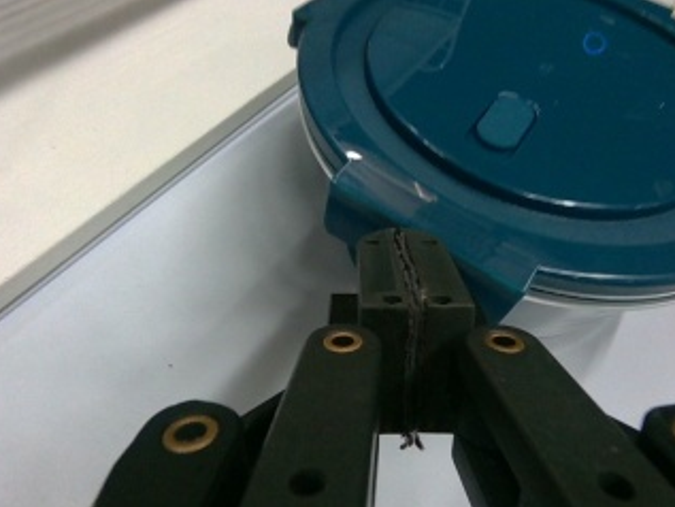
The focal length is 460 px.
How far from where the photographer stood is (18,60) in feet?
0.674

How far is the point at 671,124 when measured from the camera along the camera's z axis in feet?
0.408

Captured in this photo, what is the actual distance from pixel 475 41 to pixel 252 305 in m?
0.114

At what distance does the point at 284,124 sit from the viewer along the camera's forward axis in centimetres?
21.7

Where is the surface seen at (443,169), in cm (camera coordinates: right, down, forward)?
(2.5, -2.0, 10.8)

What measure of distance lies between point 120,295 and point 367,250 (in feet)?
0.359

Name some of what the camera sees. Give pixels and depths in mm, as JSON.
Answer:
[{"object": "dark teal clip-on lid", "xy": [552, 135], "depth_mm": 115}]

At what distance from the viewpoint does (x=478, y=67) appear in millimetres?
133

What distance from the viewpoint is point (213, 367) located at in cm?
15.1

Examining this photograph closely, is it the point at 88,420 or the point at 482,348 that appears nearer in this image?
the point at 482,348

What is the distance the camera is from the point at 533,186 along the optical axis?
101 millimetres

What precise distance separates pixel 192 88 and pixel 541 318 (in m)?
0.172

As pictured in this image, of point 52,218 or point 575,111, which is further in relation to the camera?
point 52,218

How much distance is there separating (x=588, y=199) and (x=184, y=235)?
0.139 meters

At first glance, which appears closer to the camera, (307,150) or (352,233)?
(352,233)

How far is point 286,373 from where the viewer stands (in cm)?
15.2

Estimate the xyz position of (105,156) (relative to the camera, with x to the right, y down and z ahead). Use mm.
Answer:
(-89, -37, 180)

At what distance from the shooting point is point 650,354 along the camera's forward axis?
0.164m
